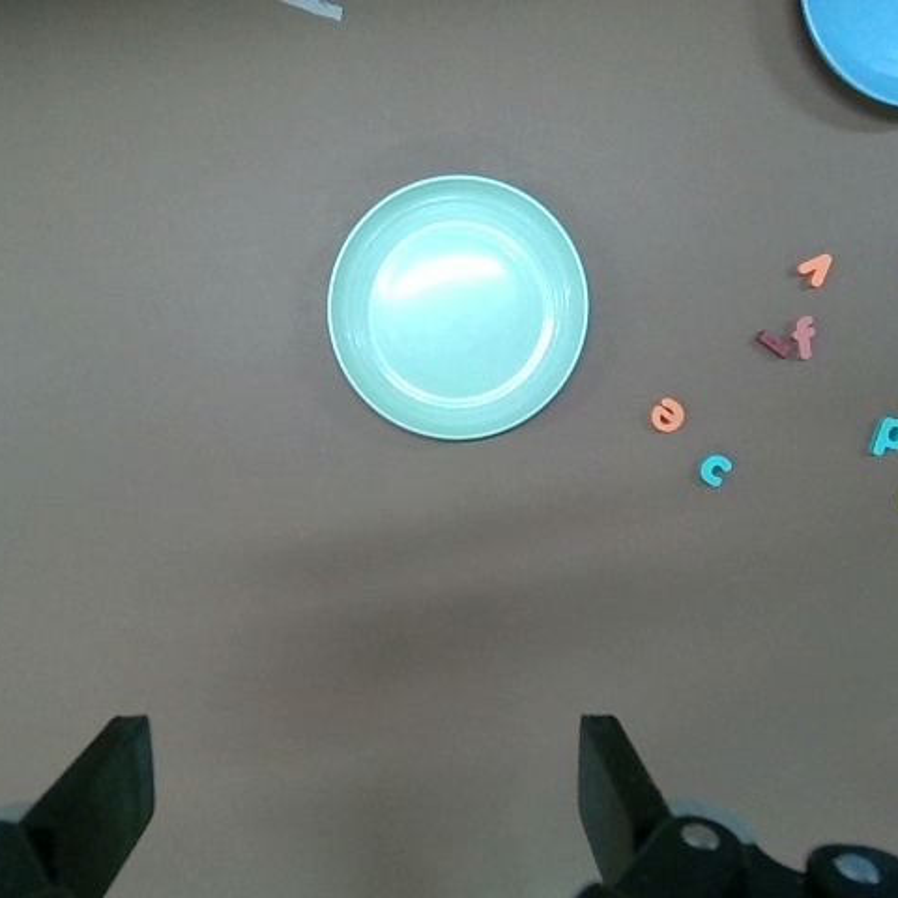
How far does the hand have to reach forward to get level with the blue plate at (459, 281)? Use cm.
41.6
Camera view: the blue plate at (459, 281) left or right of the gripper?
right
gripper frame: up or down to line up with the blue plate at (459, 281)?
up
